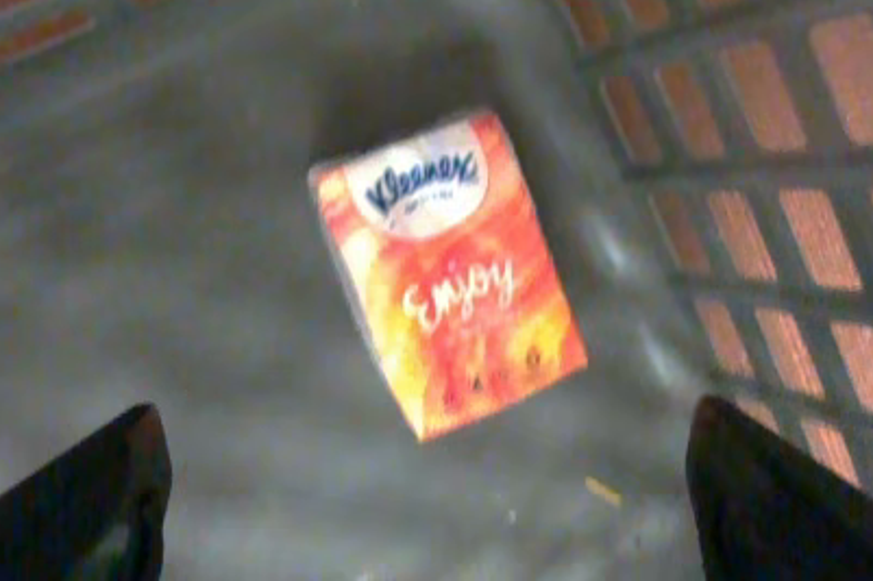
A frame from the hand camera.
### How far into the scene is the red packet at <427, 214>, counting from the camera? Tell me briefly.
Maybe 17.6 cm.

### Along whichever side is longest, how long is the red packet at <427, 214>? Tell me briefly.
It measures roughly 7.4 cm.

### What's the actual width across the red packet at <427, 214>? Tell me briefly.
Close to 5.2 cm.

